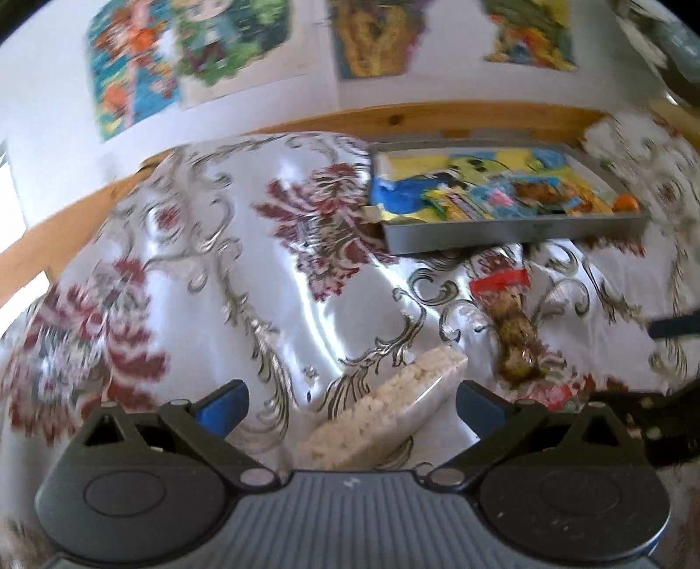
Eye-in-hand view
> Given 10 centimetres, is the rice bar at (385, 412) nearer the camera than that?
No.
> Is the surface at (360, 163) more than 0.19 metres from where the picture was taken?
Yes.
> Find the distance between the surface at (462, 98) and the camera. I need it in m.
Approx. 0.511 metres.
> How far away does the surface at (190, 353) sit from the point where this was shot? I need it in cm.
Approx. 22.7 centimetres.
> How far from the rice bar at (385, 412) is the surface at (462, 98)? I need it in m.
Approx. 0.598 metres.
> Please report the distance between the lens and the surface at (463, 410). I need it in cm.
Approx. 12.1 centimetres.
